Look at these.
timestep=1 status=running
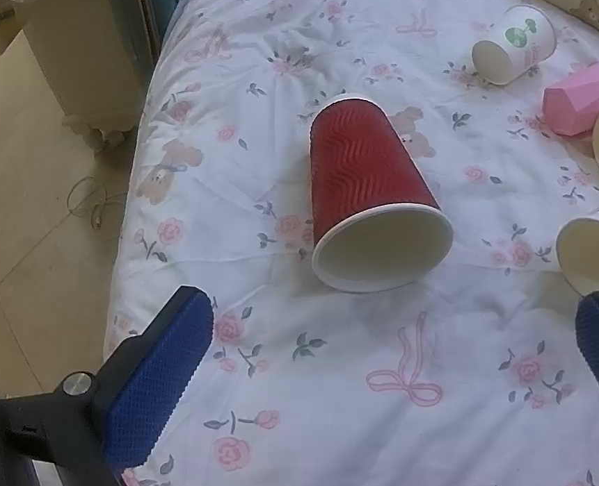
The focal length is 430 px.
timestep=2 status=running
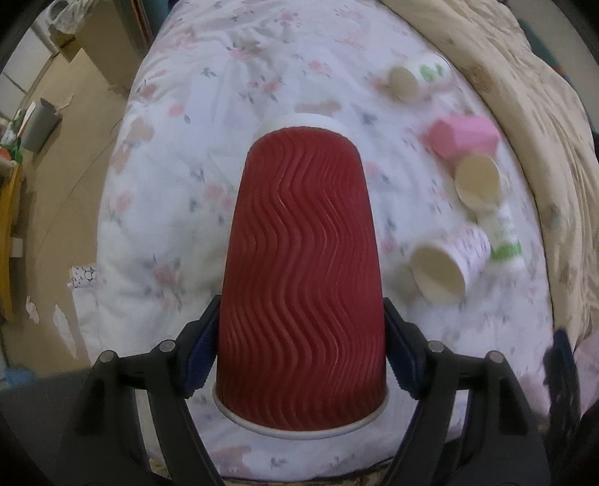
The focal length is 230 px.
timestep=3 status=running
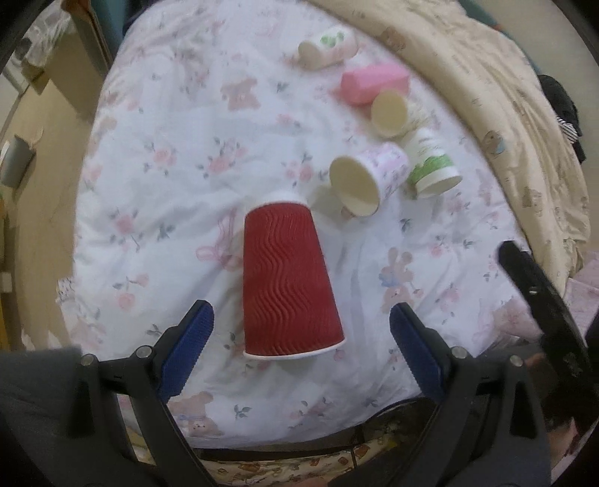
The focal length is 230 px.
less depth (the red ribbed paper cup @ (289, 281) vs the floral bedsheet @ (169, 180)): the red ribbed paper cup
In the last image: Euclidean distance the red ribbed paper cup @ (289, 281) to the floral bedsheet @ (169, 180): 171 millimetres
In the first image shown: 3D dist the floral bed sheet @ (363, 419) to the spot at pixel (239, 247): 140 millimetres
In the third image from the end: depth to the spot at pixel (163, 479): 204 millimetres
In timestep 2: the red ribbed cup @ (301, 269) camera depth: 74 millimetres
